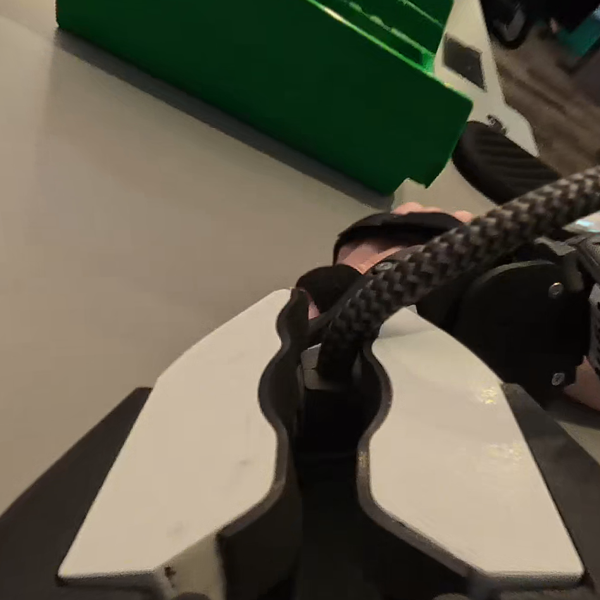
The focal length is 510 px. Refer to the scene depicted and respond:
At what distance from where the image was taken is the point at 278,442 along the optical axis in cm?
8.2

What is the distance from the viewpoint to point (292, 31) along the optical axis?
33.3cm

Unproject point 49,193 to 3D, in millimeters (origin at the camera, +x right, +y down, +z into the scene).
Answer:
(-128, -53, 279)

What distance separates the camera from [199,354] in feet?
0.342

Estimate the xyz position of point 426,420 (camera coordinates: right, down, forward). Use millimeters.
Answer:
(22, 21, 84)

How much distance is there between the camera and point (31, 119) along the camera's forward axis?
1.003 ft

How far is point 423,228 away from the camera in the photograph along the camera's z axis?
0.704 feet

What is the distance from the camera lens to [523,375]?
18.8 centimetres

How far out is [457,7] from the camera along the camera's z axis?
1025 mm

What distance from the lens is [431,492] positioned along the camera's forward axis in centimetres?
7.1

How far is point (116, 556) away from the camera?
2.58 inches
